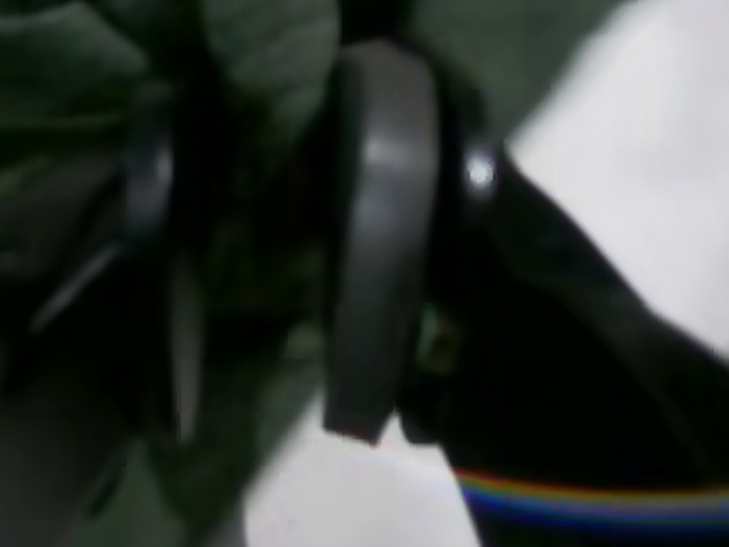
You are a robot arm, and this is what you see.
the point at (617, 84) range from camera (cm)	23.0
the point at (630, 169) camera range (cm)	23.0
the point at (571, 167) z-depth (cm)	22.1
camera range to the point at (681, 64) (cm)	24.1
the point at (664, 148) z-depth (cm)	23.5
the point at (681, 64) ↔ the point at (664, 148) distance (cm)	2.5
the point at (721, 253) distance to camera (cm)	24.2
